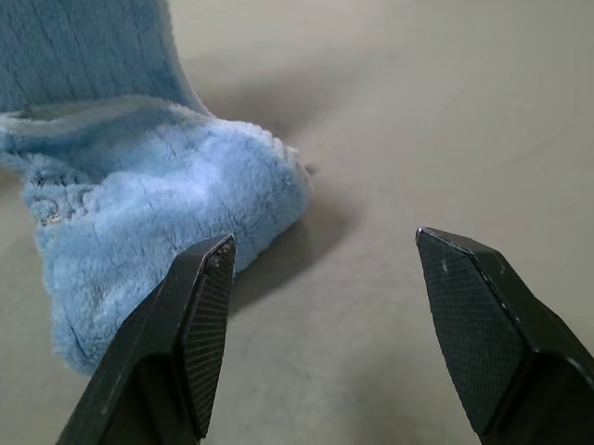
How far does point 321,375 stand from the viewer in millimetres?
127

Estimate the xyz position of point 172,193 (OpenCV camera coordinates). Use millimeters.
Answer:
(-46, -11, 141)

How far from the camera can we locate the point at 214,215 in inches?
5.32

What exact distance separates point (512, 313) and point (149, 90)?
7.64 inches

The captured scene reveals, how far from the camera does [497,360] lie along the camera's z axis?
6.4 centimetres

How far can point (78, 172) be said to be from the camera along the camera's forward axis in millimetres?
169

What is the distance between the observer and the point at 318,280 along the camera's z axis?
15.1 centimetres

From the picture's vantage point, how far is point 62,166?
0.554ft

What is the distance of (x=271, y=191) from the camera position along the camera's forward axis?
0.140 meters

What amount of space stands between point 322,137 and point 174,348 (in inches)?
6.89

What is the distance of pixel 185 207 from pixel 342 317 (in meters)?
0.072

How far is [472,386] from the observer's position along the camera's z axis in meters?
0.073

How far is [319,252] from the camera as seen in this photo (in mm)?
160

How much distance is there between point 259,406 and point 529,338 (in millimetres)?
95

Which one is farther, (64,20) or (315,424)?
(64,20)

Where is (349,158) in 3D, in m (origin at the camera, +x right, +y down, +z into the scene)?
(0.031, -0.035, 0.199)

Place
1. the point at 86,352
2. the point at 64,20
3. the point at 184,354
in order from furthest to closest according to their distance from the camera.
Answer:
the point at 64,20 > the point at 86,352 > the point at 184,354

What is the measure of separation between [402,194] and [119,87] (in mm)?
153

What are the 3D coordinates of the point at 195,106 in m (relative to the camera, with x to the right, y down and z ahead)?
(-0.055, -0.066, 0.207)

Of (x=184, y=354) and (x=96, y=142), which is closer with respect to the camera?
(x=184, y=354)

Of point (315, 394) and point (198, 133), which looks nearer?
point (315, 394)

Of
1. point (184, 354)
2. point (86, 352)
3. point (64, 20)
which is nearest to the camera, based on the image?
point (184, 354)

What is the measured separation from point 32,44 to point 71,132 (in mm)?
43
